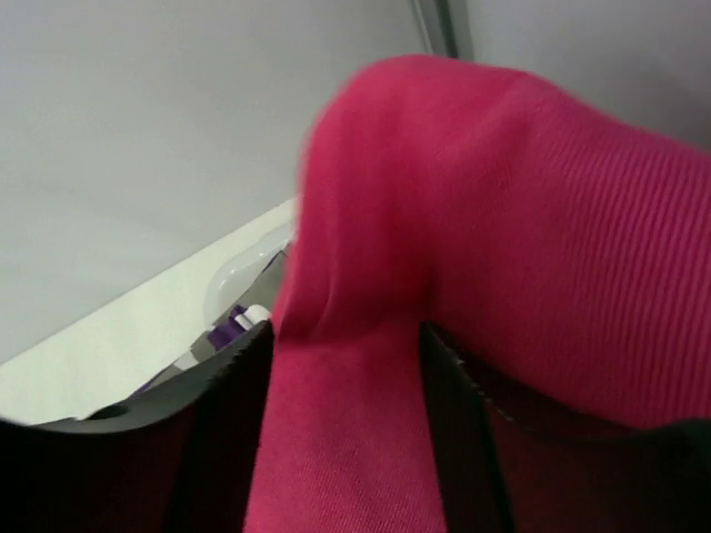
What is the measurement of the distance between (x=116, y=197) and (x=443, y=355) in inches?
13.63

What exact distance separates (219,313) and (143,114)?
0.151 metres

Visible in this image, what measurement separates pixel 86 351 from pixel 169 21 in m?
0.402

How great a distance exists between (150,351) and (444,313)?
415mm

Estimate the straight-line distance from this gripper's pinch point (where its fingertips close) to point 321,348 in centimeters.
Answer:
2.3

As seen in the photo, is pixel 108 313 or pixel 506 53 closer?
pixel 506 53

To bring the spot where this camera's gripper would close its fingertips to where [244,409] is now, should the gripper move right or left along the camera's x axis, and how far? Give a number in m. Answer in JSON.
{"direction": "left", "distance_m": 0.024}

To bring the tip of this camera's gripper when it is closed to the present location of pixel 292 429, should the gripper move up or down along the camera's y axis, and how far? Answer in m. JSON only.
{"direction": "down", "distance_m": 0.036}

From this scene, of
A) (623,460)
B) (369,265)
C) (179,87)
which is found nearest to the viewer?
(623,460)

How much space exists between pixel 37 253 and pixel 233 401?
0.393 meters

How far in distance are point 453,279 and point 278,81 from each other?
24.7 cm

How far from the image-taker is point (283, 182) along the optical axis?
42.5cm

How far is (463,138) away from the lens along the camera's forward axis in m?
0.124

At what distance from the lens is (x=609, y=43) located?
0.257 m

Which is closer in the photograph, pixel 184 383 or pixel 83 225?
pixel 184 383

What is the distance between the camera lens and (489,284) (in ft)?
0.418

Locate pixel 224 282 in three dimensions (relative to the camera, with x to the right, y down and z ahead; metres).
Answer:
(-0.101, 0.009, 0.337)

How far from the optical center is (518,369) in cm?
11.9

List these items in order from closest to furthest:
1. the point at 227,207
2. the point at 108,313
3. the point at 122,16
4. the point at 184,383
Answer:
1. the point at 184,383
2. the point at 122,16
3. the point at 227,207
4. the point at 108,313

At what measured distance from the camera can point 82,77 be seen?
10.46 inches

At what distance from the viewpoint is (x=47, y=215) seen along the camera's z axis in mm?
355

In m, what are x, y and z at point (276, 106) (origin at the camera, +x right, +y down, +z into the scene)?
(-0.062, -0.128, 0.339)

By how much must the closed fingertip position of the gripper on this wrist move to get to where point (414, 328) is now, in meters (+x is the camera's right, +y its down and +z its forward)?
(0.026, 0.001, 0.012)

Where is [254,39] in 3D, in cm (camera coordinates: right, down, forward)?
(-6.6, -15.2, 28.5)

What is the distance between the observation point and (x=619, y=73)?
0.271 metres

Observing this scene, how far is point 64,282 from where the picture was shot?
0.443 meters

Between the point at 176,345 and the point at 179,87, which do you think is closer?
the point at 179,87
